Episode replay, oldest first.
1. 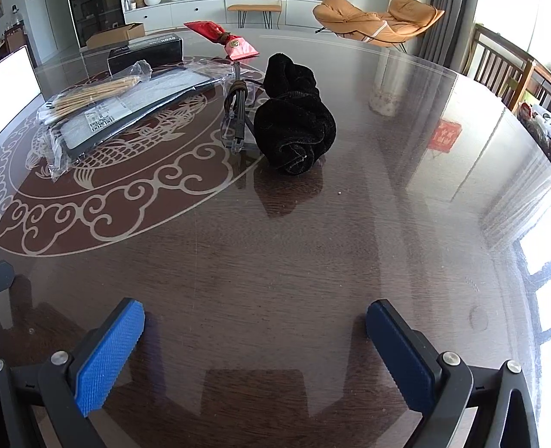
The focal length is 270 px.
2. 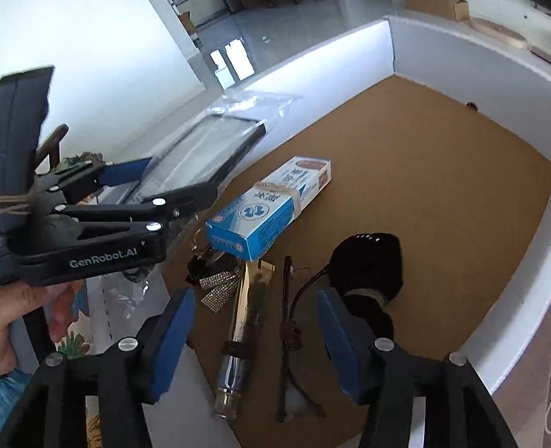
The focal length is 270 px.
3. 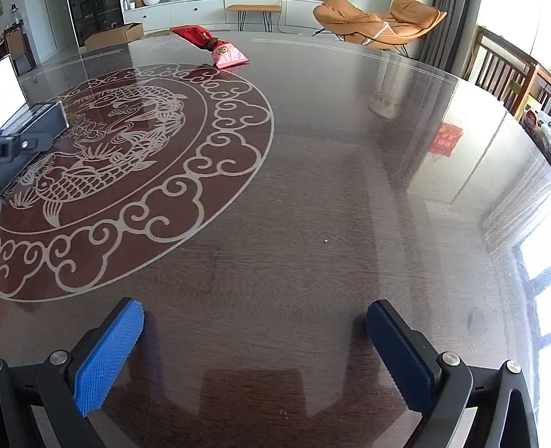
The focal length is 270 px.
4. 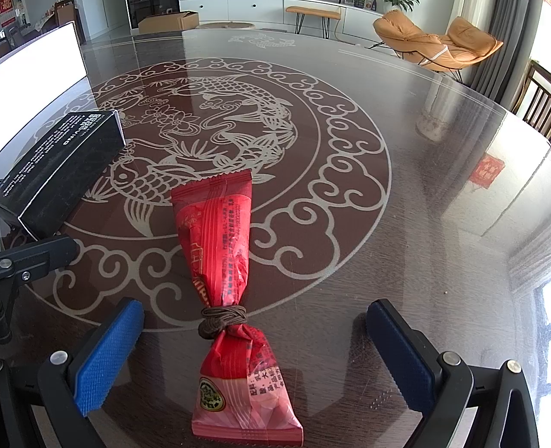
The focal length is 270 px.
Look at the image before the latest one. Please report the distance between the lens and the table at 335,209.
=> 0.164m
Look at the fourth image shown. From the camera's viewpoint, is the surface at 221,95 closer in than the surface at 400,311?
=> Nope
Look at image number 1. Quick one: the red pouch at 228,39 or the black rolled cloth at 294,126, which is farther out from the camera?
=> The red pouch
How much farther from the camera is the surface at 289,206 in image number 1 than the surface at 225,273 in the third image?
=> 0.035m
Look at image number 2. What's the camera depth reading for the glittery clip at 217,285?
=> 0.222m
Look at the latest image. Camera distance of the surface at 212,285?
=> 0.094m
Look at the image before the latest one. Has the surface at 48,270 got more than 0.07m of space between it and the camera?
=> Yep
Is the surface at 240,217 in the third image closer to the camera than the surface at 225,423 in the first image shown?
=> Nope
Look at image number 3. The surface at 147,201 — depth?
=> 0.155m
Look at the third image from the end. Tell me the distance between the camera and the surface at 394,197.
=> 0.216m
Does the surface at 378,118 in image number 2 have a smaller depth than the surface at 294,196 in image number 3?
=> Nope
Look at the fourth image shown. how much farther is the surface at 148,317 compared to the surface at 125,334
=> 0.025m
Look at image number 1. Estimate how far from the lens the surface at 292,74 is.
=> 0.189m
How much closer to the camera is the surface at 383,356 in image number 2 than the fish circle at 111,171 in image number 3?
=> 0.103m
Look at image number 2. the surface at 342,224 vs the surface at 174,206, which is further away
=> The surface at 342,224
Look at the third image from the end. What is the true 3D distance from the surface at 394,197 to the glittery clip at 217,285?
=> 0.174m
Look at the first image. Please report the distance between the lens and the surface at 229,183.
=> 0.177m
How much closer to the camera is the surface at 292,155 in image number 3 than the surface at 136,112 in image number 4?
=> 0.037m
